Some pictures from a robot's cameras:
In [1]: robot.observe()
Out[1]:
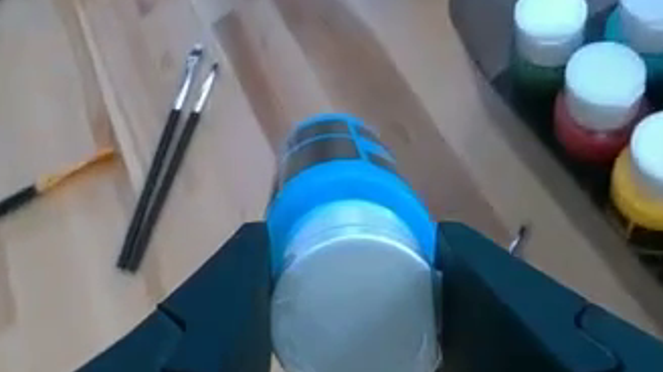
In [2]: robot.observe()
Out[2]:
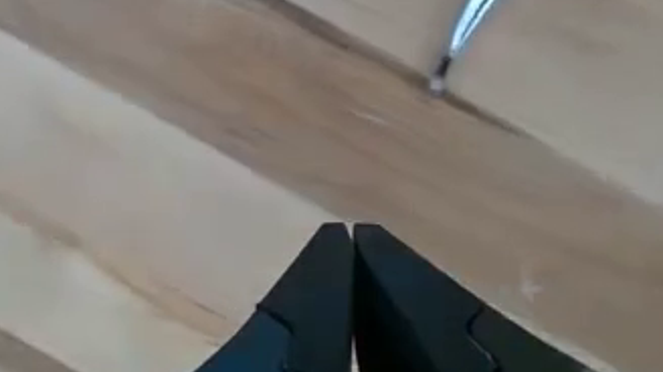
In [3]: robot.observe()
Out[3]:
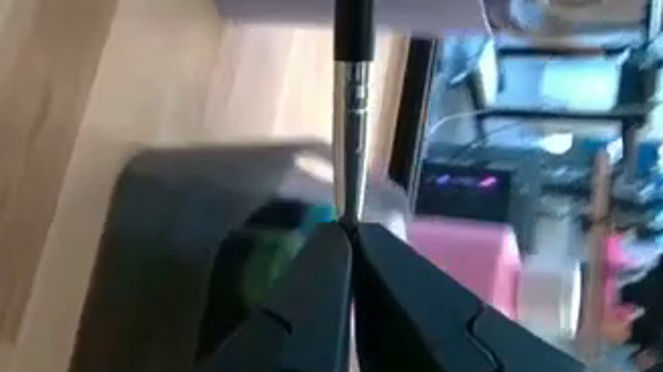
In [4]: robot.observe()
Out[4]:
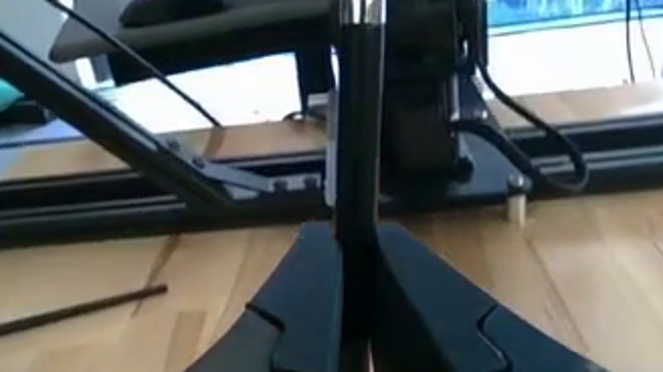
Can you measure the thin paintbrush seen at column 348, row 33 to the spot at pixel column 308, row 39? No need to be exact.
65 centimeters.

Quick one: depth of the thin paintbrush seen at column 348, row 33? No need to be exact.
9 centimeters.

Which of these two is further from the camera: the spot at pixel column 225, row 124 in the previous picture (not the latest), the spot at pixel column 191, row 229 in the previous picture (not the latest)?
The spot at pixel column 225, row 124 in the previous picture (not the latest).

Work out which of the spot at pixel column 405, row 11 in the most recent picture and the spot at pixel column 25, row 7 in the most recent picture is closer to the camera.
The spot at pixel column 405, row 11 in the most recent picture.

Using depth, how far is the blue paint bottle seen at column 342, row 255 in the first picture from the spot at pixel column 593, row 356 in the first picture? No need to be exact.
4 centimeters.

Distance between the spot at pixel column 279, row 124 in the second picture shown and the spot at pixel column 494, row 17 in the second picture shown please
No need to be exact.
6 centimeters.

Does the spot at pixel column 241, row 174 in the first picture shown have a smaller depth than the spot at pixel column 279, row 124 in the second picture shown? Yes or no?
No.

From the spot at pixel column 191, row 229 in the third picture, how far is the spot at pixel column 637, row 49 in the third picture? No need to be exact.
367 centimeters.

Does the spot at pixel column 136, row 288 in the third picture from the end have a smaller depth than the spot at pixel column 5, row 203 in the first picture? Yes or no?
Yes.

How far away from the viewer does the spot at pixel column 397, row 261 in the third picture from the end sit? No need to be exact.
9 centimeters.

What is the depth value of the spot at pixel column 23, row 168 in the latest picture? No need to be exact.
55 centimeters.

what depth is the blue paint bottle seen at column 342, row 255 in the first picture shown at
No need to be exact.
9 centimeters.

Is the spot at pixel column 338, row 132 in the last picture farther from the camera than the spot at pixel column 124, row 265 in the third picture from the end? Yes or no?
No.

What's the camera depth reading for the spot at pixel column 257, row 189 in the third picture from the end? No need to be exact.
18 centimeters.

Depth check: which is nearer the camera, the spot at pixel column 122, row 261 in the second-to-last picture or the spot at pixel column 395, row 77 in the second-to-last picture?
The spot at pixel column 122, row 261 in the second-to-last picture.

